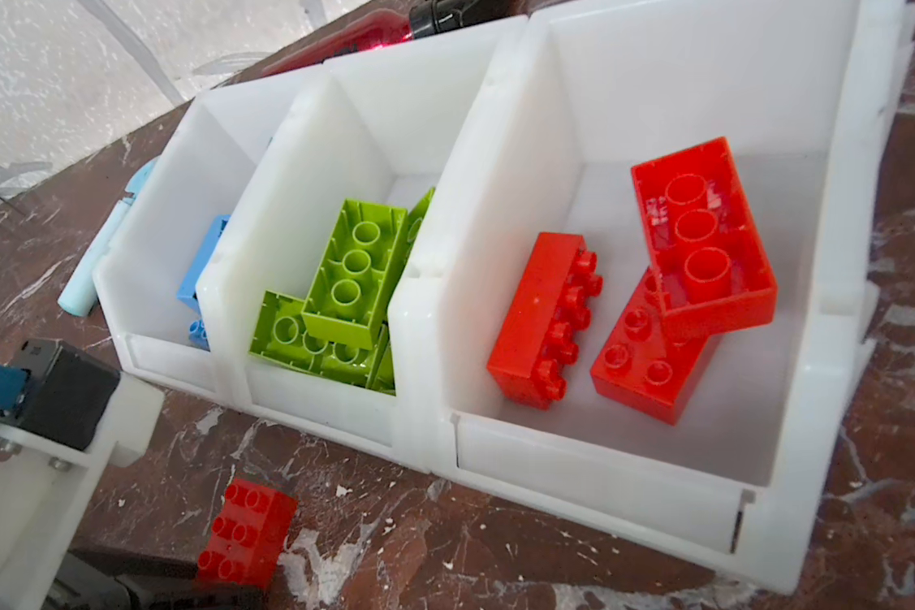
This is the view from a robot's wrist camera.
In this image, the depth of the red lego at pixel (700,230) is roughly 19 centimeters.
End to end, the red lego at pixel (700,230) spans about 7 centimeters.
